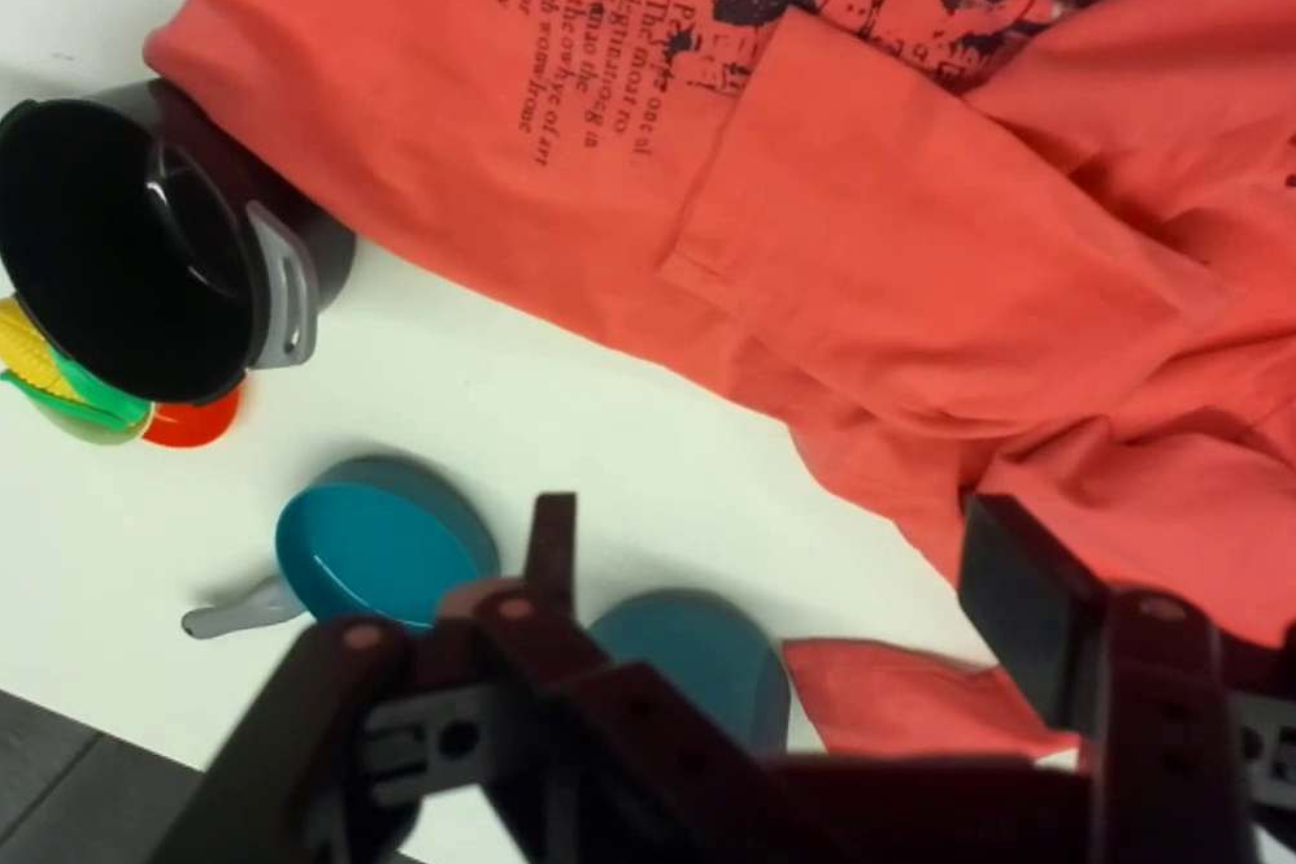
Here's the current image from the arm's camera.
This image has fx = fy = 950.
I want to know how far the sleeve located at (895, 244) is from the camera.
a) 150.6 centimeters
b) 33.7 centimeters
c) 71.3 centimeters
b
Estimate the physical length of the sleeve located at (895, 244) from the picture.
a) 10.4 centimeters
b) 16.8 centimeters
b
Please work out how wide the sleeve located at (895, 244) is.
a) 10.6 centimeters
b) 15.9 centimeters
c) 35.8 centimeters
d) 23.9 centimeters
a
